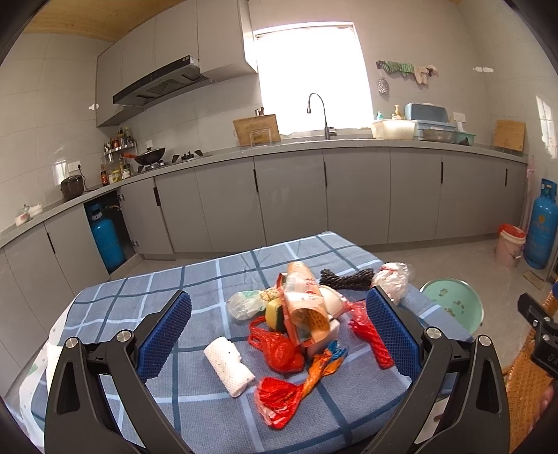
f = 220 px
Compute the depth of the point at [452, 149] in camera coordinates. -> ~1.01 m
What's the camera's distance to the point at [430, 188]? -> ~1.15 m
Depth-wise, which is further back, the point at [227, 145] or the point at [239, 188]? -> The point at [227, 145]
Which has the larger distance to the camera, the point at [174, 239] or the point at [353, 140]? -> The point at [174, 239]
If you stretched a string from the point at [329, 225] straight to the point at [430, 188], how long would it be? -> ~0.77 m
